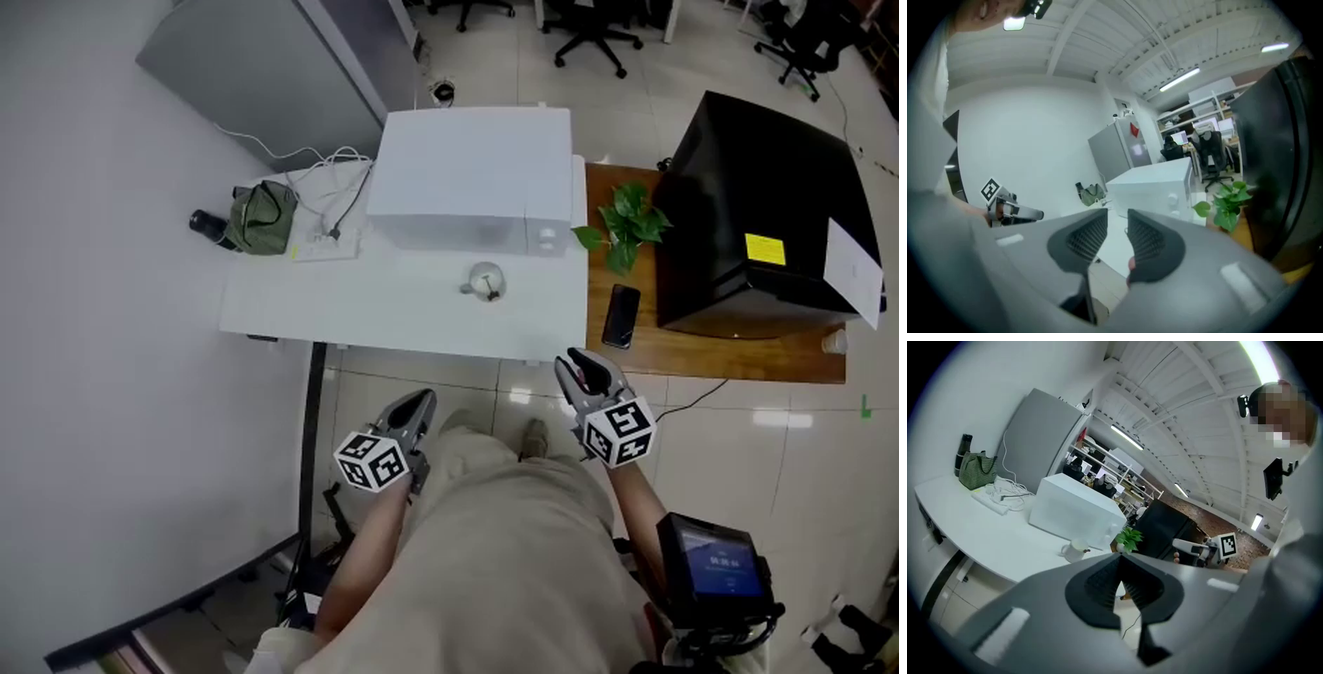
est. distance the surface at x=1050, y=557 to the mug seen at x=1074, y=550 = 114mm
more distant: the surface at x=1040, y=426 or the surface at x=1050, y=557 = The surface at x=1040, y=426
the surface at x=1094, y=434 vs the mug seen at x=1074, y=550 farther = The surface at x=1094, y=434
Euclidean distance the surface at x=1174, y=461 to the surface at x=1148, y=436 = 1236mm
